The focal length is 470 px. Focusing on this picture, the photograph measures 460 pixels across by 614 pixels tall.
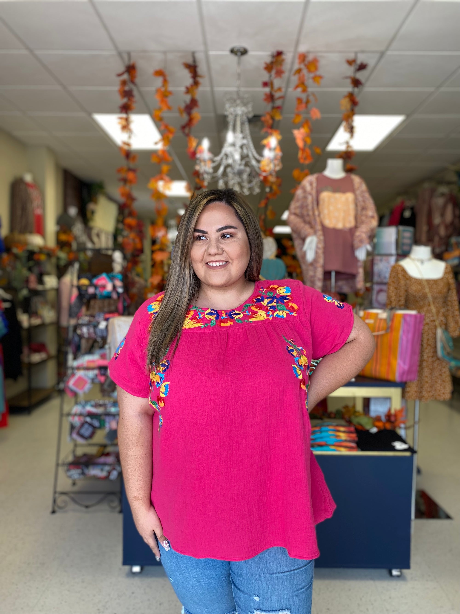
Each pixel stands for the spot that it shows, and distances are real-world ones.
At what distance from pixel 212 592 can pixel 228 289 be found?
0.77 m

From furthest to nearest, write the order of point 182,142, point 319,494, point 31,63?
1. point 182,142
2. point 31,63
3. point 319,494

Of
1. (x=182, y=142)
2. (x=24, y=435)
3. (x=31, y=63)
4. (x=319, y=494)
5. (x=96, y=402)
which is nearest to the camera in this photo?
(x=319, y=494)

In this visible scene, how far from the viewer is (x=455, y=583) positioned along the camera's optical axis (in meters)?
2.25

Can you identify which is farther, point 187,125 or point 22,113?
point 22,113

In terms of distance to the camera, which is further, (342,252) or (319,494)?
(342,252)

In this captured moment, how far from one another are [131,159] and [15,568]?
9.70 feet

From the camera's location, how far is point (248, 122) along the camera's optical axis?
15.4 ft

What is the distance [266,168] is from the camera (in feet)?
13.1

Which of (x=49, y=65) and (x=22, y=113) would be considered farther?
(x=22, y=113)

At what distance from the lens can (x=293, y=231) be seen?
3420 mm

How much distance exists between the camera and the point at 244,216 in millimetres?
1318

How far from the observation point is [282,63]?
3.43 metres

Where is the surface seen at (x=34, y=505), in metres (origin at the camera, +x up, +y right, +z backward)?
(-1.25, -1.23, -2.97)

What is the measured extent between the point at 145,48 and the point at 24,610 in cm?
347

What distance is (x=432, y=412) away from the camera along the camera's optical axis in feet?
17.1

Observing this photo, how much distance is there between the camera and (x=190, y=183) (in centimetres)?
802

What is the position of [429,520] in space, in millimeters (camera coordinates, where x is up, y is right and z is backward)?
(-1276, 1194, -2824)

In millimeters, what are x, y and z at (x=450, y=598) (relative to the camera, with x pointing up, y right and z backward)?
(-1318, 997, -2141)

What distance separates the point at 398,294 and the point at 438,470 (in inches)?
55.1

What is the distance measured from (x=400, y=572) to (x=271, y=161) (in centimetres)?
308

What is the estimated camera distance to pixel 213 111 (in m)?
4.71

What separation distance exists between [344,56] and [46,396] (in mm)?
4604
